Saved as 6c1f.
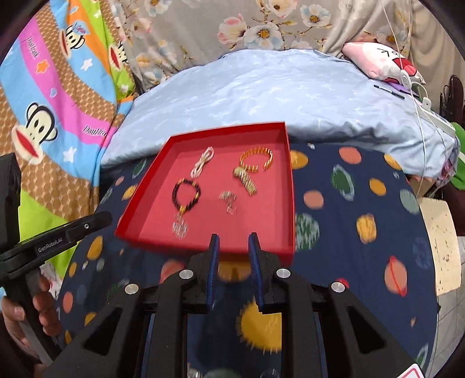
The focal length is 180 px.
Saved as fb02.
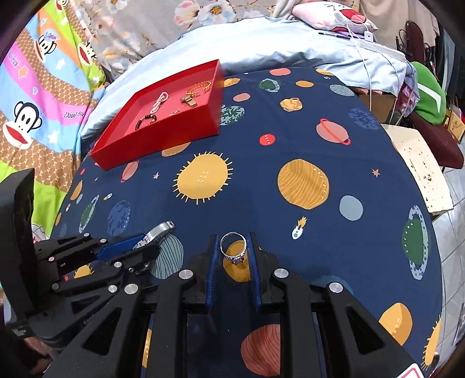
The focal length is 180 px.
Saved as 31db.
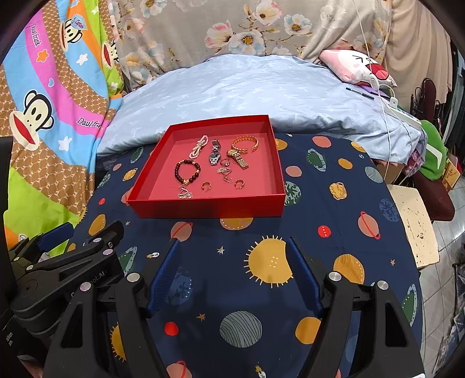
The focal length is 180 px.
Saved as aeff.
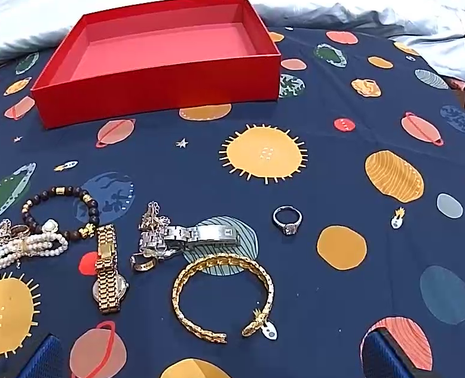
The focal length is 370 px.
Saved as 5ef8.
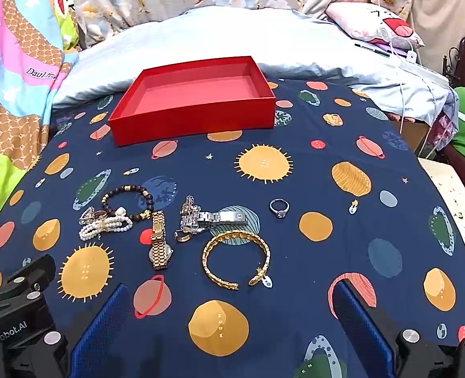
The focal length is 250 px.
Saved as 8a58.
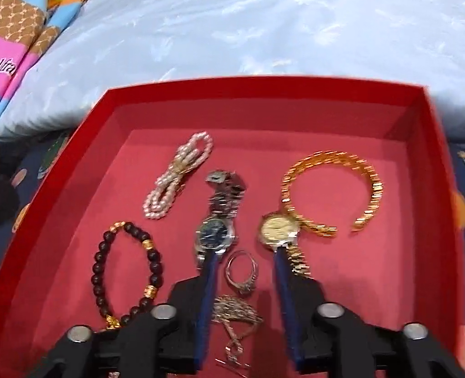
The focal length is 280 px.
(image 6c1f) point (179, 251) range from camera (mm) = 201
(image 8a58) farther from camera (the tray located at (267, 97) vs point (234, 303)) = tray located at (267, 97)
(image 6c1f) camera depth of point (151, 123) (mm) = 475
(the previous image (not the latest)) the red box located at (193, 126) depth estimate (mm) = 345
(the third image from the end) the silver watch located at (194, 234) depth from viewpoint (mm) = 233
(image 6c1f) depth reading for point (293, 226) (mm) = 171
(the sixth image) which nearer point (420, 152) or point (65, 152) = point (420, 152)
